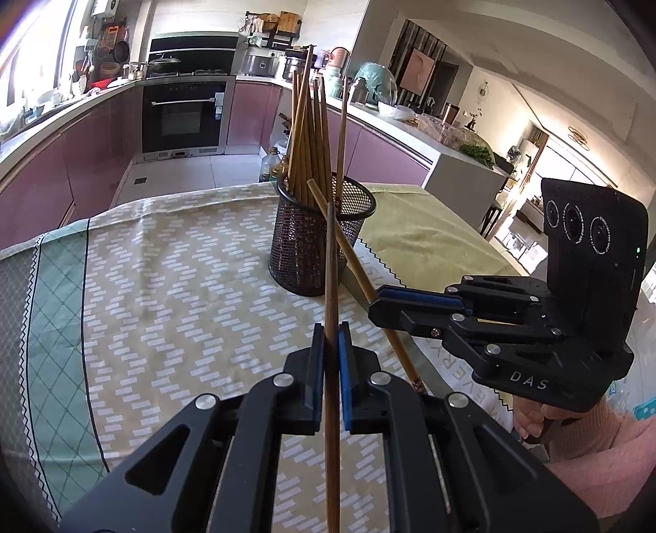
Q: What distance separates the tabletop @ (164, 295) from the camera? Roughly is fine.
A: 196 mm.
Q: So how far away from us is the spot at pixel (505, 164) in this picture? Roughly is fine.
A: 2163 mm.
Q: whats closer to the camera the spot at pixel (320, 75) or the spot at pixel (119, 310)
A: The spot at pixel (119, 310).
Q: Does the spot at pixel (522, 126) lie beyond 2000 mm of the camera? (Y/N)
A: Y.
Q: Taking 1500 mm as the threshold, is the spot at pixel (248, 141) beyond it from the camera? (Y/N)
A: Y.
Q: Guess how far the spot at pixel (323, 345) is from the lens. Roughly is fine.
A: 102 mm.
